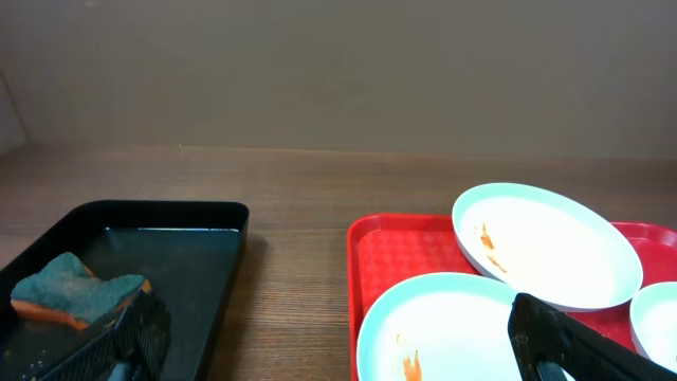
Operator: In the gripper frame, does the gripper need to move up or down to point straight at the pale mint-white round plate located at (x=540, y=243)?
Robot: down
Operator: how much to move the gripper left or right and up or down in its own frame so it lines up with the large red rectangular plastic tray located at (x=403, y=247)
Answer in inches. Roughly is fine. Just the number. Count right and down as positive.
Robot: 3, 6
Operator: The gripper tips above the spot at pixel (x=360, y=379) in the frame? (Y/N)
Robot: Y.
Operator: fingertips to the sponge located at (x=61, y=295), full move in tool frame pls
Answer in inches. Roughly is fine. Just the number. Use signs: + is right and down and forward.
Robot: -9, 5, 5
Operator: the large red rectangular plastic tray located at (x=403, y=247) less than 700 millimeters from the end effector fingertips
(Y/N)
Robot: Y.
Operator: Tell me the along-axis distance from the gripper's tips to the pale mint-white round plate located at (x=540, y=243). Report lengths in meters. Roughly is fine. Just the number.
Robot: 0.25
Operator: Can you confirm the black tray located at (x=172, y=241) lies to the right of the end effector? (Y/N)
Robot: N.
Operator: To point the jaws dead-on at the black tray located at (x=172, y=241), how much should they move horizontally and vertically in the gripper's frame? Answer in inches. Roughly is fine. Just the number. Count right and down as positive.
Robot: -7, 6
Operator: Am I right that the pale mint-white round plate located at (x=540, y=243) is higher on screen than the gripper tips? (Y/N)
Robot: Y.
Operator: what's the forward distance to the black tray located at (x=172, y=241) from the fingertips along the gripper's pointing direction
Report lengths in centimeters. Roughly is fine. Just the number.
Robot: 24
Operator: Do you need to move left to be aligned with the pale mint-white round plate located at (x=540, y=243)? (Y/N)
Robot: N.
